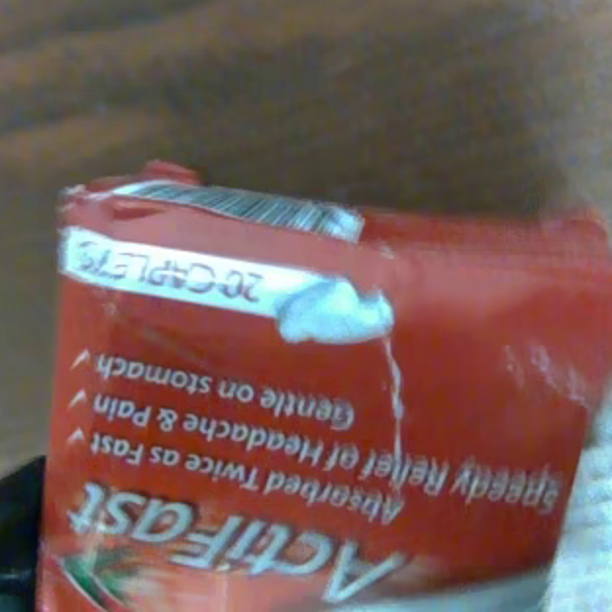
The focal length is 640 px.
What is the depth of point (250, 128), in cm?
10.6
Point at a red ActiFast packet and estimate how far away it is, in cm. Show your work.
Location: (334, 397)
Edge pixels: (54, 383), (597, 415)
Size in pixels = sqrt((597 - 54)**2 + (415 - 383)**2) = 544 px
Physical size ~ 6.1 cm
Depth = focal length * physical size / size in pixels = 640 * 6.1 / 544 = 7.2 cm
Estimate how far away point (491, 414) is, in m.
0.069
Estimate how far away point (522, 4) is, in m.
0.099
